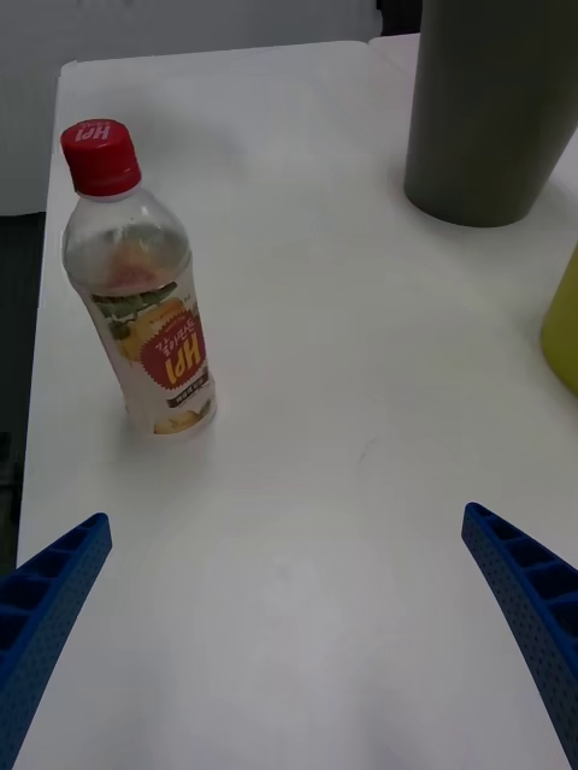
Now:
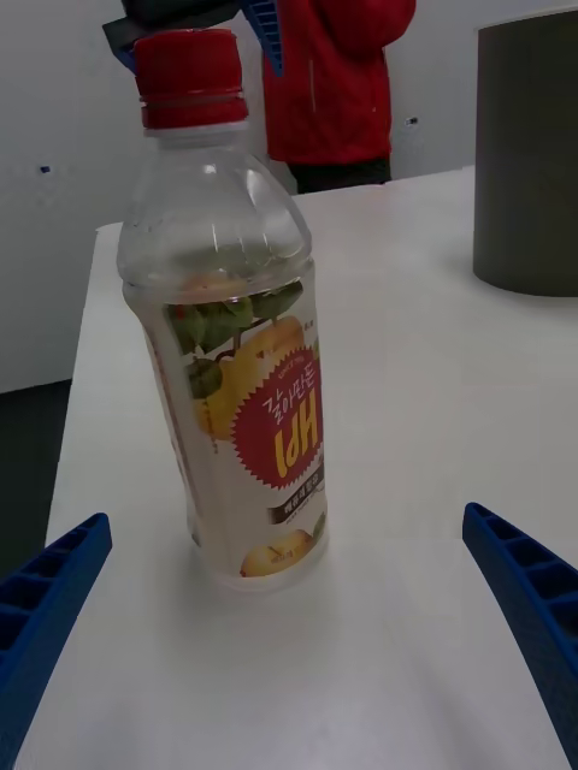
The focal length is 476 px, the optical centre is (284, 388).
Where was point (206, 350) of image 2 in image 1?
[118, 317]
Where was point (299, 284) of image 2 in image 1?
[173, 283]
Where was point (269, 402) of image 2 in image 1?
[159, 345]
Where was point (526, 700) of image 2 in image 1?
[299, 511]
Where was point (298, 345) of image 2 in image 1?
[179, 311]
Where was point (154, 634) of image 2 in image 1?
[100, 461]
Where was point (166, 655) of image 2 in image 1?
[106, 473]
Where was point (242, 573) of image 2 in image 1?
[154, 432]
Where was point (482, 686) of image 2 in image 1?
[278, 503]
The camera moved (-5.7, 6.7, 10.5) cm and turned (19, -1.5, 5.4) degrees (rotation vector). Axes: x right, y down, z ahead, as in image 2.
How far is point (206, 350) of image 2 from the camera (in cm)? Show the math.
Same point in image 1: (118, 317)
Lens distortion: small
Corrected for the turn = (118, 317) rotated by (-19, 1.5, -5.4) degrees = (132, 492)
Disparity in y = 492 - 350 = 142 px
Pixels from centre = 492 - 388 = 104 px
Depth = (focal length · move down - pixels from centre · move ahead) / disparity = (476 · 6.7 - 104 · 10.5) / 142 = (3189.2 - 1092) / 142 = 2097.2 / 142 = 14.8 cm
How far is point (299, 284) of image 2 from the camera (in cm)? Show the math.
Same point in image 1: (173, 283)
Lens distortion: small
Corrected for the turn = (173, 283) rotated by (-19, 1.5, -5.4) degrees = (186, 453)
Disparity in y = 453 - 284 = 169 px
Pixels from centre = 453 - 388 = 65 px
Depth = (focal length · move down - pixels from centre · move ahead) / disparity = (476 · 6.7 - 65 · 10.5) / 169 = (3189.2 - 682.5) / 169 = 2506.7 / 169 = 14.8 cm
